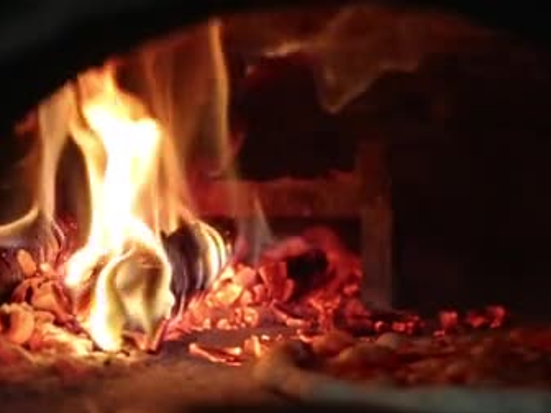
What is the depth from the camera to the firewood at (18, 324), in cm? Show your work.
Opposite edges: (18, 303), (18, 344)
Actual size across the view: about 2.9 cm
Apparent size = 344 - 303 = 41 px
Focal length: about 2470 px
Distance from the camera = focal length * actual size / apparent size = 2470 * 2.9 / 41 = 174.7 cm
